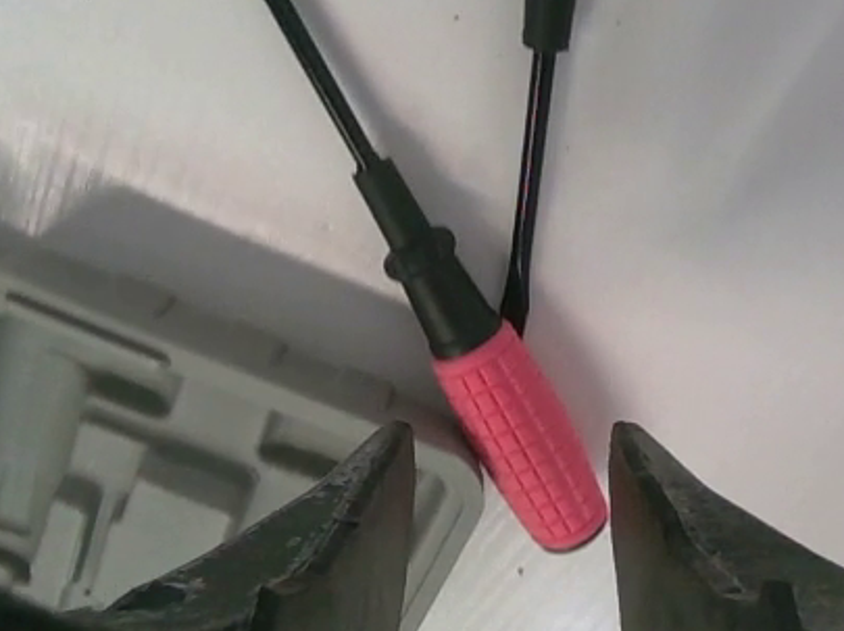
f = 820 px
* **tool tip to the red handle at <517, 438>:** 3.3 cm
